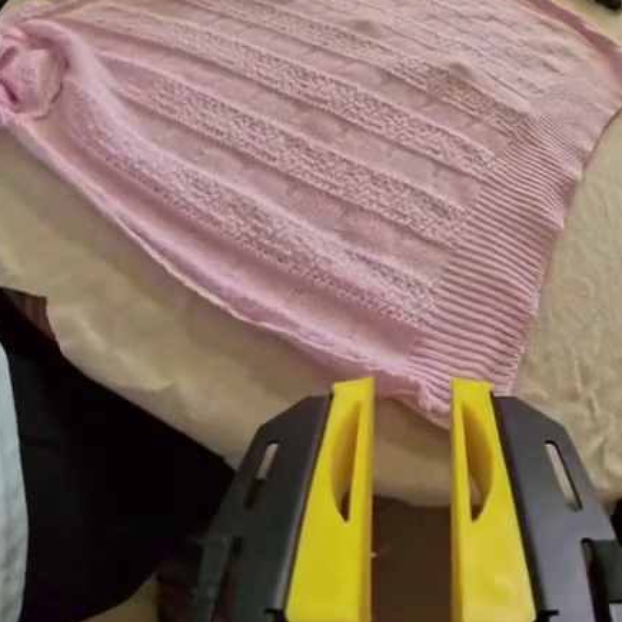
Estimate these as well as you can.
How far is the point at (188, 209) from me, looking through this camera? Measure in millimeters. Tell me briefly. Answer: Roughly 235 mm.
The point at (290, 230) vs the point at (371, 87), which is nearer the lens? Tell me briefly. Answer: The point at (290, 230).
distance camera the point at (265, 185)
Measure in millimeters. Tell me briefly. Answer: It's roughly 239 mm from the lens.
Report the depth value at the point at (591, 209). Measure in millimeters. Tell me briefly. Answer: The depth is 241 mm.
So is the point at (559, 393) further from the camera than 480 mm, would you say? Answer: no
